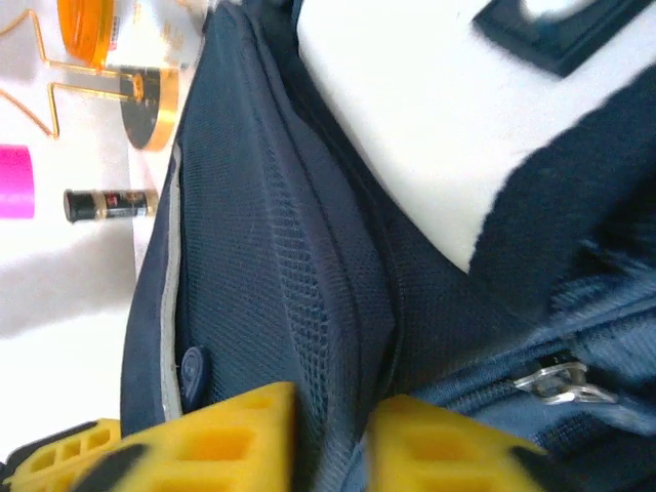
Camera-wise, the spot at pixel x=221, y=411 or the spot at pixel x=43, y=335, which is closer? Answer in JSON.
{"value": "spot at pixel x=221, y=411"}

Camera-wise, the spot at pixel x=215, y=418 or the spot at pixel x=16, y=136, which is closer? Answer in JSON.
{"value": "spot at pixel x=215, y=418"}

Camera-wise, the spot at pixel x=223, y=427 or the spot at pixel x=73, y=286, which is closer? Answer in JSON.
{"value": "spot at pixel x=223, y=427"}

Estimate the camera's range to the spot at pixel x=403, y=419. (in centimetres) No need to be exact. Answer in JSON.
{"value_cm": 7}

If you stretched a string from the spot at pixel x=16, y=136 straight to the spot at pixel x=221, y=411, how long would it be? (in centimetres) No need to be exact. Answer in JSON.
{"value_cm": 69}

